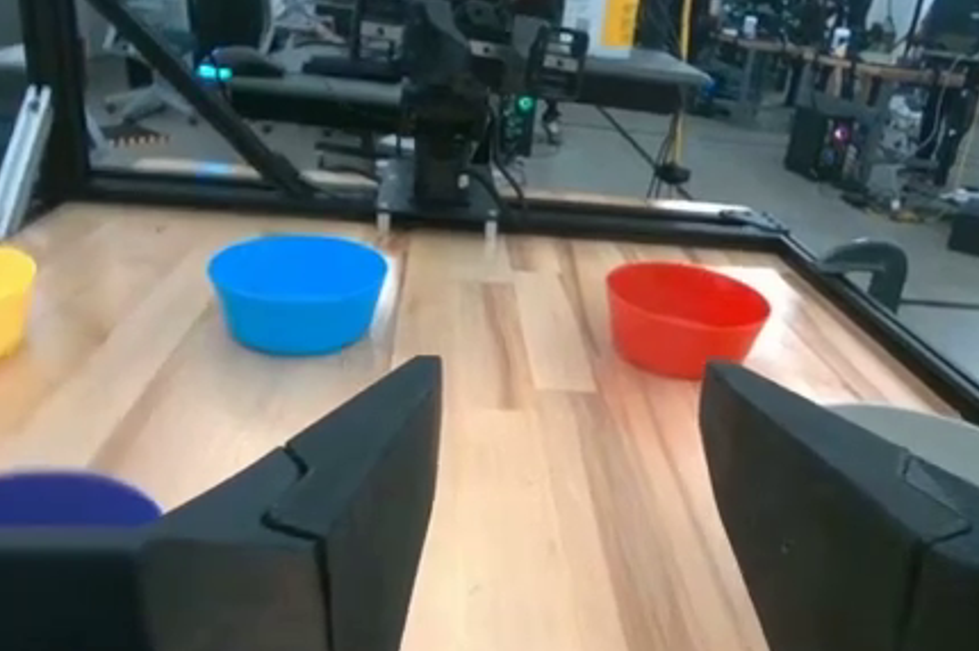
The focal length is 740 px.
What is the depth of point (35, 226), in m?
0.642
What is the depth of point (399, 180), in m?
0.799
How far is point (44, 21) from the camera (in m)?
0.661
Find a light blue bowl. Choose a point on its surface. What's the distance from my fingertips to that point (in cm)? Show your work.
Where the fingertips would meet: pixel (589, 386), depth ≈ 10.9 cm
Light blue bowl: pixel (299, 281), depth ≈ 55.4 cm
Forward = object depth - fingertip depth = 55.4 - 10.9 = 44.5 cm
Right of the fingertips ≈ -17.5 cm
Down from the fingertips ≈ -0.3 cm
Straight-line distance = sqrt(forward^2 + right^2 + down^2) = sqrt(44.5^2 + (-17.5)^2 + (-0.3)^2) = 47.8 cm
